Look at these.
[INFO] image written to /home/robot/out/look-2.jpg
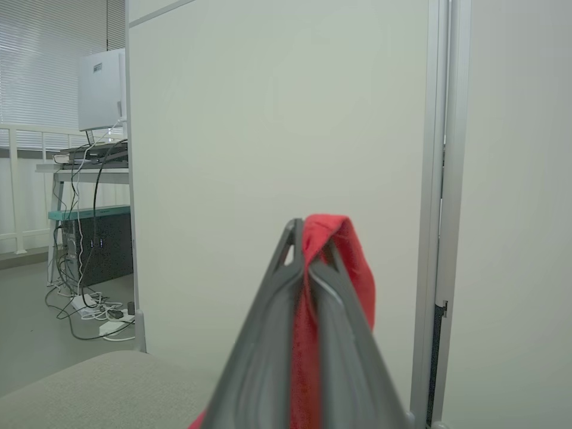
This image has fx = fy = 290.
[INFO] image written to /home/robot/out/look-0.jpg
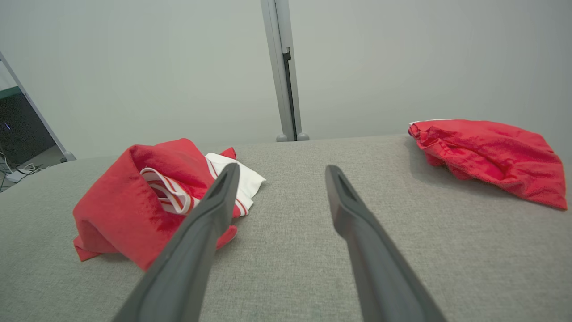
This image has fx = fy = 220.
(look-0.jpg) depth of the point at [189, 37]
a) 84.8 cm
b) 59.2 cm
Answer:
b
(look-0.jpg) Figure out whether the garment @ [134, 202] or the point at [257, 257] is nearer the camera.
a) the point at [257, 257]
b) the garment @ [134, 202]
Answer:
b
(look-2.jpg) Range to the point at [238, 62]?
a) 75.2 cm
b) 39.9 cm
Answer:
a
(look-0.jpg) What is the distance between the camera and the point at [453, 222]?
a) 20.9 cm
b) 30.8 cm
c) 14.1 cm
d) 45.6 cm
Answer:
a
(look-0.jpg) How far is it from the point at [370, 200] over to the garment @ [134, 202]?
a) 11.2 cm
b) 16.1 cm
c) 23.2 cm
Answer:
c
